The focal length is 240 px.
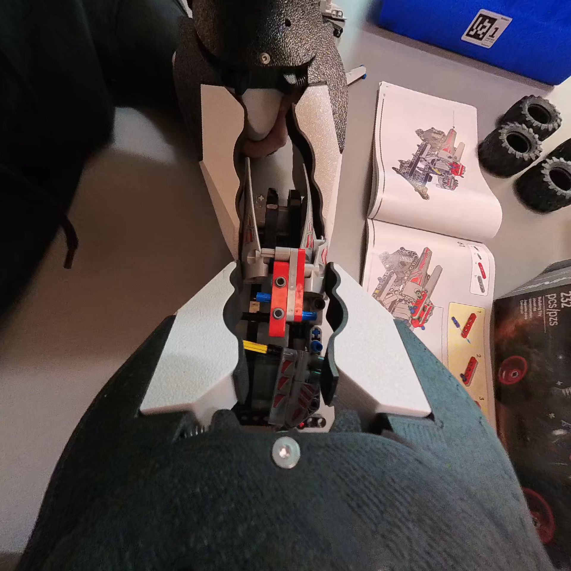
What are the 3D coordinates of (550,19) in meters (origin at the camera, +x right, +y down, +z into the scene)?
(0.304, -0.305, 0.275)

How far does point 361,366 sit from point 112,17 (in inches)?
13.29

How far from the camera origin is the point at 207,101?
13.9 centimetres

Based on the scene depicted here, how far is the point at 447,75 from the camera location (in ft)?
1.033

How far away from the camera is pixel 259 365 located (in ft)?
0.467

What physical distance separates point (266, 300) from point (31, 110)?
21.1cm

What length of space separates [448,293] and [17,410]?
1.175 feet

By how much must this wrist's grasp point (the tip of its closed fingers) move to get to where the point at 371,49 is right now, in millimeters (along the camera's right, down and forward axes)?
(112, -292, 159)

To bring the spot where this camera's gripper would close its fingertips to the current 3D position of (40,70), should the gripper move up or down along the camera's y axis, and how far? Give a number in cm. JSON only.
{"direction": "up", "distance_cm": 13.0}

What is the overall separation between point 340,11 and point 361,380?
458 millimetres

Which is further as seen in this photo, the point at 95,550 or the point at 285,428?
the point at 285,428

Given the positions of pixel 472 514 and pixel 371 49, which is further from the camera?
pixel 371 49

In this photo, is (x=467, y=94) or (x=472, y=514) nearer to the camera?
(x=472, y=514)

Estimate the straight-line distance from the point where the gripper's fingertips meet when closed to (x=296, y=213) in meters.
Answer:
0.036

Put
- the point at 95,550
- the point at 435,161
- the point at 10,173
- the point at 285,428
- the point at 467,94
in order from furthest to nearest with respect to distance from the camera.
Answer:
the point at 467,94 → the point at 435,161 → the point at 10,173 → the point at 285,428 → the point at 95,550

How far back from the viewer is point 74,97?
190 mm

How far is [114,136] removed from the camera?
0.238m

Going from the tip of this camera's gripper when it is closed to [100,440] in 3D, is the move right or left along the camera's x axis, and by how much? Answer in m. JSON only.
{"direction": "left", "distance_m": 0.042}

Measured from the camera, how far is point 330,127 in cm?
15.2

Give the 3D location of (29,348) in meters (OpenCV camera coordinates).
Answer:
(-0.194, 0.048, 0.182)

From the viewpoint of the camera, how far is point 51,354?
182 mm

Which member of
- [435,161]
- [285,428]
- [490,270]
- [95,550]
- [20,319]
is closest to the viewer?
[95,550]

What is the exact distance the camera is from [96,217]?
0.214m

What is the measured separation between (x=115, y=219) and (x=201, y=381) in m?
0.215

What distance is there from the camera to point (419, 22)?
30.8 cm

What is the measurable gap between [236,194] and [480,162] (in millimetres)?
305

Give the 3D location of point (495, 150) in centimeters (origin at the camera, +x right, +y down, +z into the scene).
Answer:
(23.1, -14.9, 26.4)
